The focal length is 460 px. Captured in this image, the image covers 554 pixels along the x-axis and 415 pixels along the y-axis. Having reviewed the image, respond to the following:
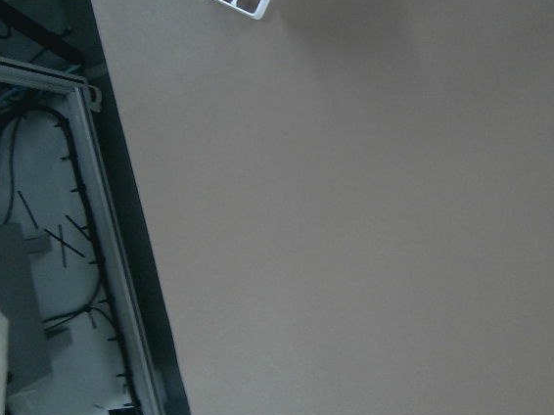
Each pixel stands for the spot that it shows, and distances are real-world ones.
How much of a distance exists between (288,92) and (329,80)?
1.60 inches

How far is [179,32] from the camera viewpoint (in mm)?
462

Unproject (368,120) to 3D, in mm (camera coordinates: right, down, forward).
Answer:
(83, -78, 408)

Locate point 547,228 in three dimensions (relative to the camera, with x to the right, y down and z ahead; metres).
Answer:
(0.223, 0.017, 0.369)

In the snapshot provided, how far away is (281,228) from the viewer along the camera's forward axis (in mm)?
448

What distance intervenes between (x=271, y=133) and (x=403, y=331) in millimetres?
224

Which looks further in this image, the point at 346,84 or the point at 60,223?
the point at 60,223

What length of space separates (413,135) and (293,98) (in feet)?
0.383

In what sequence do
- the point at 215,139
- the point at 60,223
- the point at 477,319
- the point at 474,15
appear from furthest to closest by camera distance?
the point at 60,223
the point at 215,139
the point at 477,319
the point at 474,15

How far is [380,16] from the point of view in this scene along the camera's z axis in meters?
0.395

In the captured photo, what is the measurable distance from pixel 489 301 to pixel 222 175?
27.5 centimetres

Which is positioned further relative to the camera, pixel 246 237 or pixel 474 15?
pixel 246 237

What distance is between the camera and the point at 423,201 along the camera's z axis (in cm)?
40.0

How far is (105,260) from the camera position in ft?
3.179

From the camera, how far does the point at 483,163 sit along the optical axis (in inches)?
14.97

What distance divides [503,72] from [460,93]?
36 millimetres

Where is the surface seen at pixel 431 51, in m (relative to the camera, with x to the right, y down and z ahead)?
(0.132, -0.133, 0.384)

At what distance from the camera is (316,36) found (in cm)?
41.6

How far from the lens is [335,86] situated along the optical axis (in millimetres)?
415

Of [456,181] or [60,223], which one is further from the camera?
[60,223]

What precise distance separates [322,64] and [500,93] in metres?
0.155

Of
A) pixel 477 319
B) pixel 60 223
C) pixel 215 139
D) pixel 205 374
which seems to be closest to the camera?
pixel 477 319

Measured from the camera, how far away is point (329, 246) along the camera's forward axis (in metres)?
0.433
